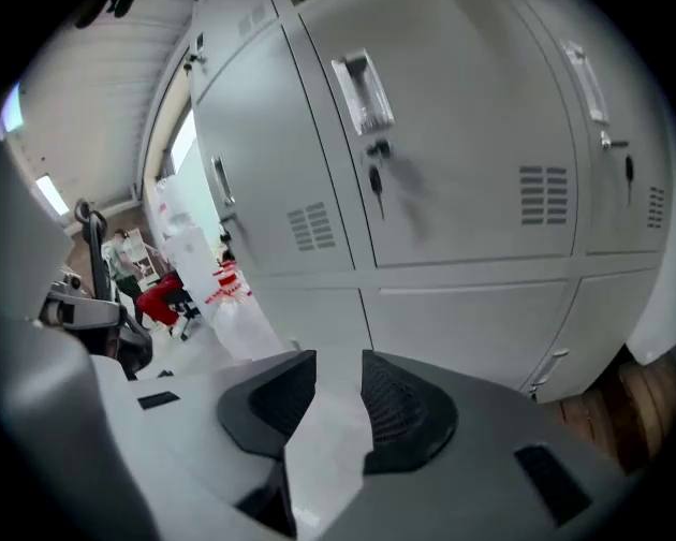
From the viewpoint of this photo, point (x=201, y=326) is 121 cm away.
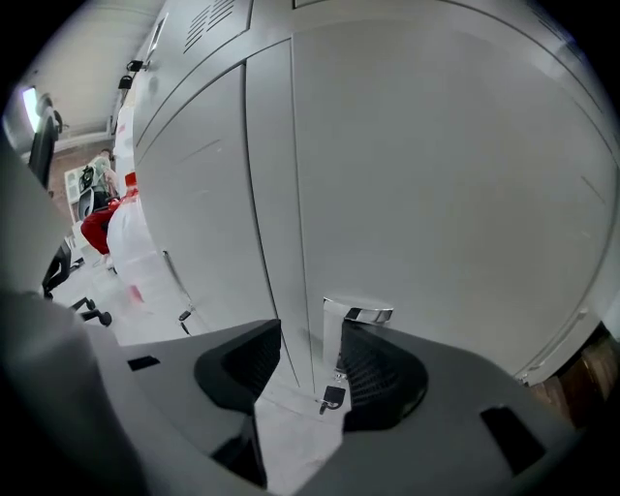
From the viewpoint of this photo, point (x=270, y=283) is 11 cm away.
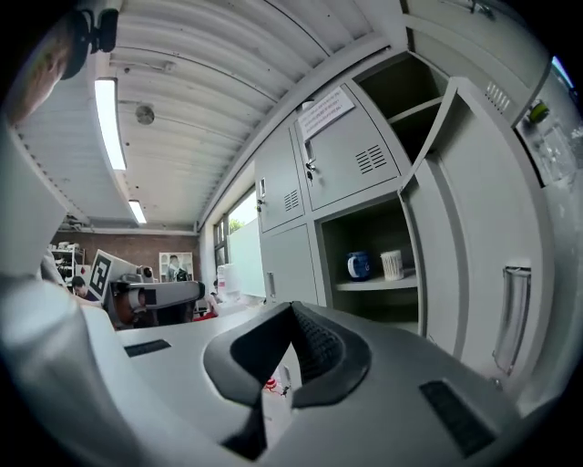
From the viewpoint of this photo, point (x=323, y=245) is 44 cm away.
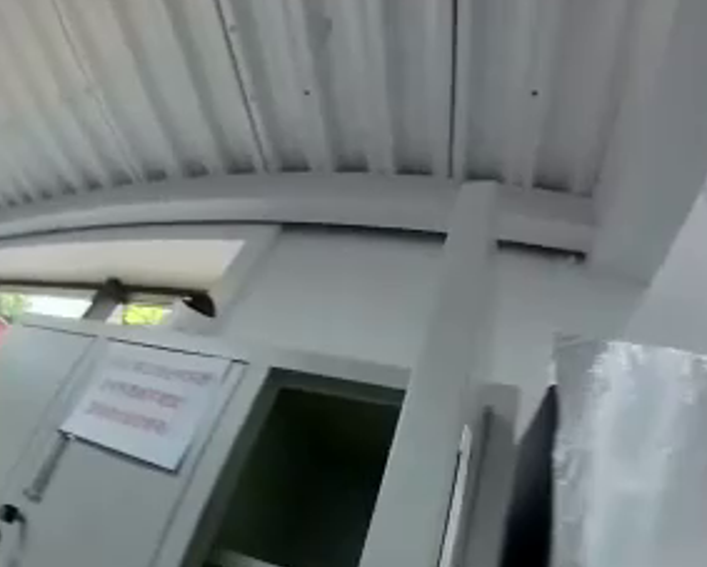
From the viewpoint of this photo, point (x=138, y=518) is 32 cm away.
